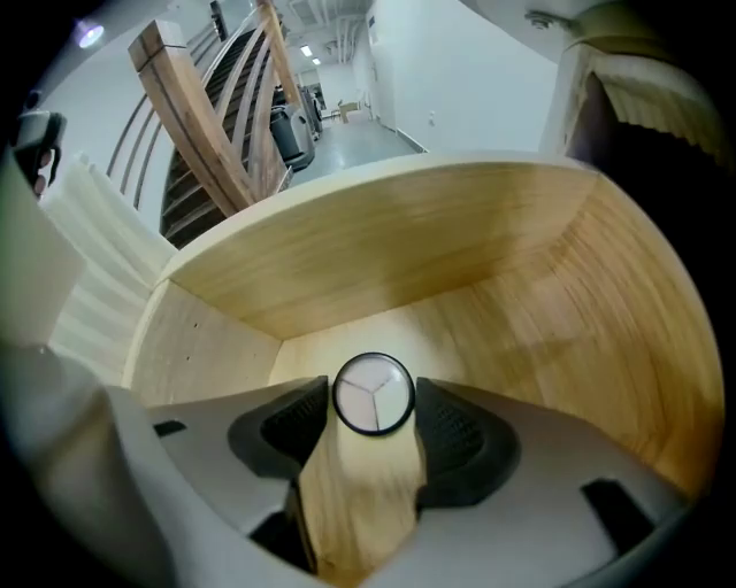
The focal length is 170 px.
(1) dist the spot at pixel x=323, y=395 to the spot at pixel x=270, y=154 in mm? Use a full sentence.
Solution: Going straight from the spot at pixel x=323, y=395 to the spot at pixel x=270, y=154 covers 1828 mm.
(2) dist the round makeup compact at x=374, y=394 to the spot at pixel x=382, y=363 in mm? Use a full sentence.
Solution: Going straight from the round makeup compact at x=374, y=394 to the spot at pixel x=382, y=363 covers 19 mm.
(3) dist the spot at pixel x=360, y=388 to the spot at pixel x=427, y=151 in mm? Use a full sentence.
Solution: Going straight from the spot at pixel x=360, y=388 to the spot at pixel x=427, y=151 covers 1870 mm.
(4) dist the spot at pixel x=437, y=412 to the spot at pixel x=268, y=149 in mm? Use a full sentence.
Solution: Going straight from the spot at pixel x=437, y=412 to the spot at pixel x=268, y=149 covers 1859 mm.
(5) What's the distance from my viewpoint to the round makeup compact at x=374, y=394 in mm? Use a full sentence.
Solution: Seen from the camera, the round makeup compact at x=374, y=394 lies at a depth of 94 mm.
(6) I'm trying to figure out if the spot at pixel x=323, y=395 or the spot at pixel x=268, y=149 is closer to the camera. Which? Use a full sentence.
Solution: From the camera's viewpoint, the closer of the spot at pixel x=323, y=395 and the spot at pixel x=268, y=149 is the spot at pixel x=323, y=395.
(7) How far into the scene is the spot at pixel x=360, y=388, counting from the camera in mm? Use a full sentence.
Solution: From where the picture was taken, the spot at pixel x=360, y=388 is about 97 mm away.
